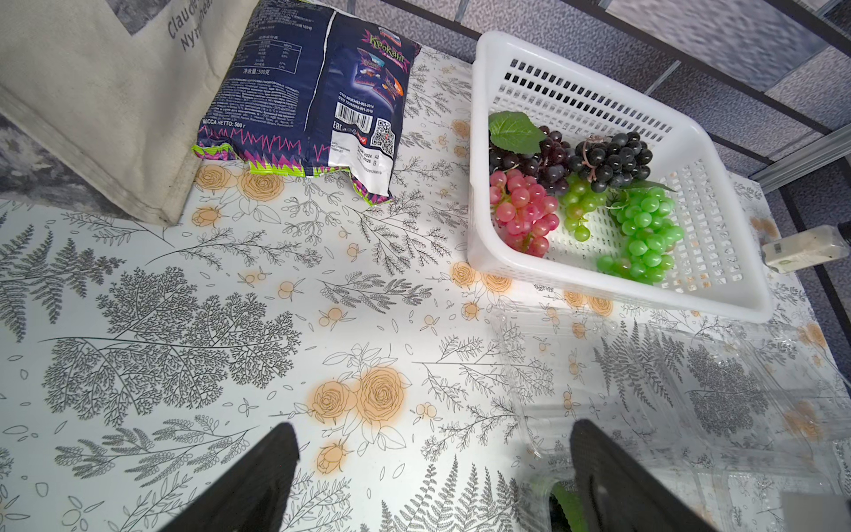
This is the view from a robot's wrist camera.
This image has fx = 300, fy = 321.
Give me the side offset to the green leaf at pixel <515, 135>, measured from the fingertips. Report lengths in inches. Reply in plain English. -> The side-to-side move that centers the gripper on the green leaf at pixel <515, 135> is 3.9 inches right.
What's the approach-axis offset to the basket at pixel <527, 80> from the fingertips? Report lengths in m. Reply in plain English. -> Along the gripper's pointing direction, the basket at pixel <527, 80> lies ahead of the fingertips by 0.348 metres.
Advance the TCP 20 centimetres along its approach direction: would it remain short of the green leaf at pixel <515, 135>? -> yes
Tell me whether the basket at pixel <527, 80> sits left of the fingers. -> no
